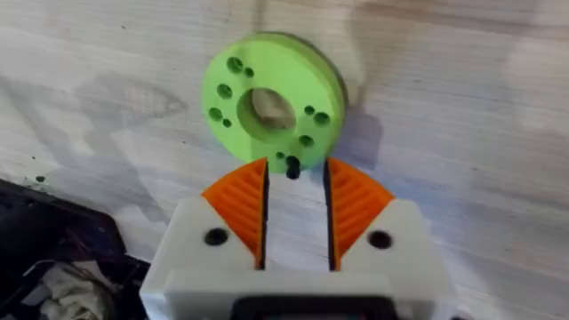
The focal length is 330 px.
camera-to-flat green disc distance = 7.1 in
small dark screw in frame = Yes
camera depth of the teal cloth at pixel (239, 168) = Not in this picture
